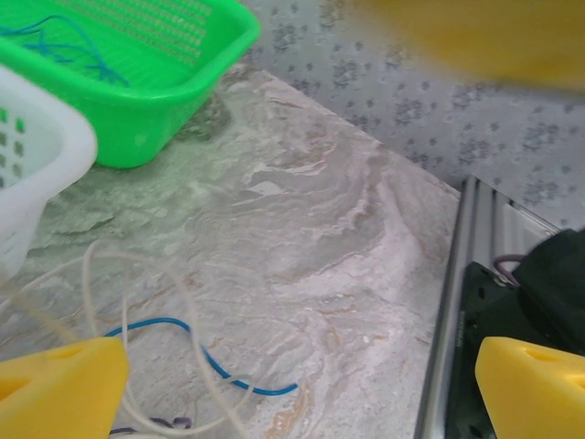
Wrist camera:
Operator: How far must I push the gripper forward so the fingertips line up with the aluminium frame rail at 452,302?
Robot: 210 millimetres
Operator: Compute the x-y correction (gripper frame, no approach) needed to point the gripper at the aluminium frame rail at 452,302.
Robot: 147 millimetres to the right, 149 millimetres down
